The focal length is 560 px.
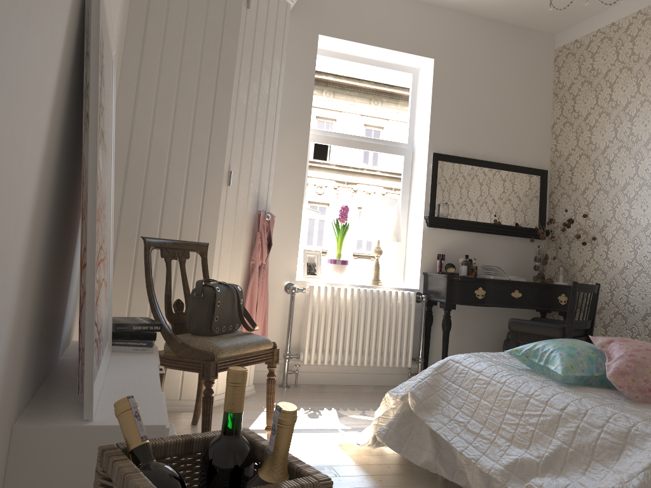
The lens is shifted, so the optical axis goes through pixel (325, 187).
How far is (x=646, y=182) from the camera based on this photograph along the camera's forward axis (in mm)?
3711

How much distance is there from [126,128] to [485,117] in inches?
110

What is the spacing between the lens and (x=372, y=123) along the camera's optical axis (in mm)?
4486

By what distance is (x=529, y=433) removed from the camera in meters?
1.82

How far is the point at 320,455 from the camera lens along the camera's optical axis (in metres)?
2.49

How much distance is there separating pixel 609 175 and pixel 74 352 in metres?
3.62

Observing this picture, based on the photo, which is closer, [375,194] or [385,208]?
[385,208]

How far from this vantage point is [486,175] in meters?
4.43

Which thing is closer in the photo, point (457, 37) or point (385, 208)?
point (385, 208)

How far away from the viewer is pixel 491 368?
2200 mm

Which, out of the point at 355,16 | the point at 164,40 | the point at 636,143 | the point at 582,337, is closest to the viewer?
the point at 164,40

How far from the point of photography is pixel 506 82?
4.57m

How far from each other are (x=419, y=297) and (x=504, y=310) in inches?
31.8

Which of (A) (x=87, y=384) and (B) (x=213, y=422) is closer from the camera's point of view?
(A) (x=87, y=384)

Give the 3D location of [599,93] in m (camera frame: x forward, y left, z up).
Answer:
(4.21, -2.06, 0.71)

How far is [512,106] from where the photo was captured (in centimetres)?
457

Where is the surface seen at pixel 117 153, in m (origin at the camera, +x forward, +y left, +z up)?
(2.98, 1.10, 0.18)

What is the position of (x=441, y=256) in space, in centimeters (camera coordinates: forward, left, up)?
(425, -88, -52)

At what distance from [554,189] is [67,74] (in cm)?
406

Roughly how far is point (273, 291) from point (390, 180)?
1322 millimetres

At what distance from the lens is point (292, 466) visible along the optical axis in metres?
0.90

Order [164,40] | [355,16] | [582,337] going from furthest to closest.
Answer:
[355,16]
[582,337]
[164,40]

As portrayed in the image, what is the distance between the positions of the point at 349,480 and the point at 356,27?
309 centimetres
